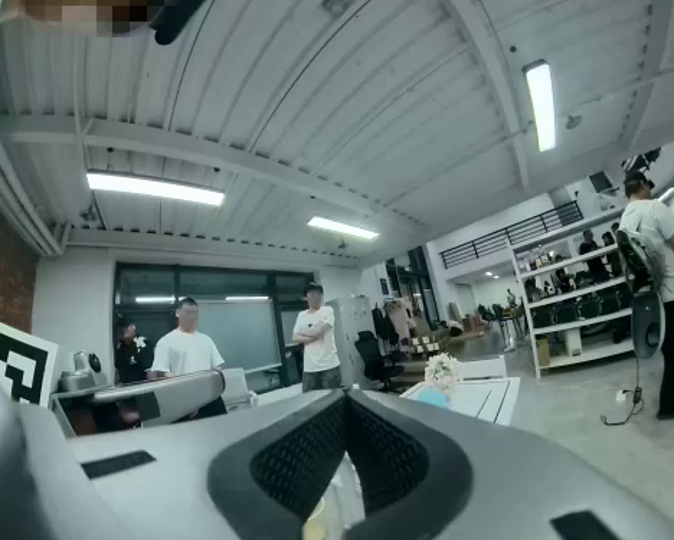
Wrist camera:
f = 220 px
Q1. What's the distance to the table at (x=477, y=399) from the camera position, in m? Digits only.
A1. 0.74

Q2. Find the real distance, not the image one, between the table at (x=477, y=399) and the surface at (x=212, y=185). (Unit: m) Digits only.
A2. 2.80

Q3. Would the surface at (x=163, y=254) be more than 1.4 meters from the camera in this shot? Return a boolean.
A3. True

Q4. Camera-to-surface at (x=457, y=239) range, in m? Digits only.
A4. 5.35

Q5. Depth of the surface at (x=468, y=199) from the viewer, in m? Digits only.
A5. 3.18

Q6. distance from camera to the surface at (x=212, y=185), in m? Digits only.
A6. 2.10

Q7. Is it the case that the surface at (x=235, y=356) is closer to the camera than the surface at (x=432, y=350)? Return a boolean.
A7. True

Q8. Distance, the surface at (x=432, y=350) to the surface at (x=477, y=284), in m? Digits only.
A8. 2.75

